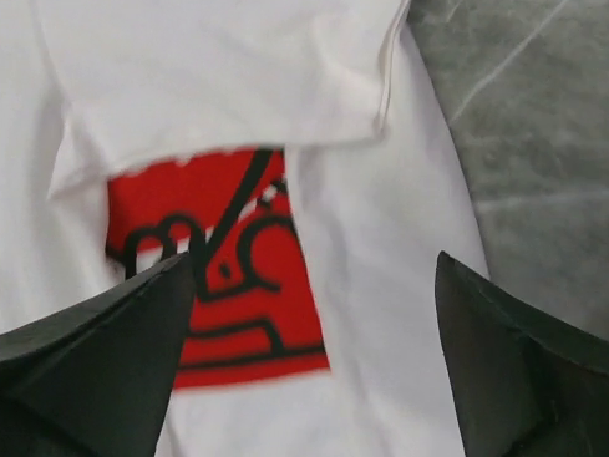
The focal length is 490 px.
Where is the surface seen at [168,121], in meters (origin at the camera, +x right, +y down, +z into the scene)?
(-0.063, -0.050, 0.229)

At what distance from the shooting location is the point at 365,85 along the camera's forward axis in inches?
8.46

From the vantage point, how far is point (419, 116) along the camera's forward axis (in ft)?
0.706

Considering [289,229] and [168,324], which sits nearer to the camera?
[168,324]

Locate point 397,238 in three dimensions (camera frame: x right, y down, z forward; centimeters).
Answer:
(4.4, 0.5, 23.1)

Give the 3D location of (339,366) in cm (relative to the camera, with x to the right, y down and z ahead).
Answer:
(1.8, 7.0, 25.3)

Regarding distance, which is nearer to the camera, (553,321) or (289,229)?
(553,321)

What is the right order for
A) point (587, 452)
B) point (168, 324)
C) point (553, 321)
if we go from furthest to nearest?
point (168, 324)
point (553, 321)
point (587, 452)

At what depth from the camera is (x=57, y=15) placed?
0.732 ft

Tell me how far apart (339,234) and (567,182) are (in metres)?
0.106

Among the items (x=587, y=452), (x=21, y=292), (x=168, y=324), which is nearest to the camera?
(x=587, y=452)

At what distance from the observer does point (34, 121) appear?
0.783ft

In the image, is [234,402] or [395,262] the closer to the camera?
[395,262]

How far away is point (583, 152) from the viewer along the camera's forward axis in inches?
8.18

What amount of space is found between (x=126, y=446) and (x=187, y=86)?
6.43 inches

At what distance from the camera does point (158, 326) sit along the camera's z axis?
12.3 centimetres

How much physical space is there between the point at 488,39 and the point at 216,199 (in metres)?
0.144

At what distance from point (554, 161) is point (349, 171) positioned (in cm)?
9.2

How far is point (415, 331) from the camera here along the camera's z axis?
0.242m

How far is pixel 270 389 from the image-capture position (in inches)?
10.31

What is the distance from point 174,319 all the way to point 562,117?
179 millimetres

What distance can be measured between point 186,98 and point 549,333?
188mm

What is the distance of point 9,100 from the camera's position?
0.238 metres
